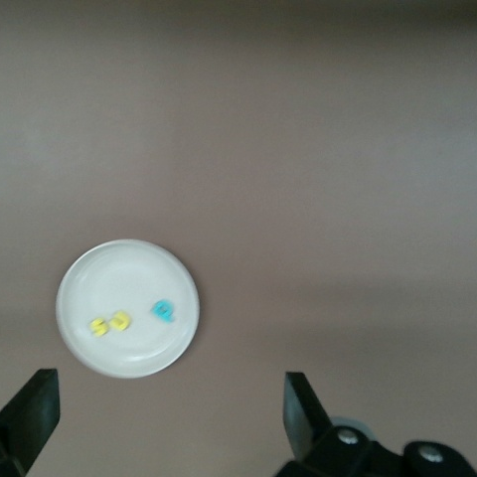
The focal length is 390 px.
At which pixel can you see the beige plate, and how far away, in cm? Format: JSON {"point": [128, 308], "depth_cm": 56}
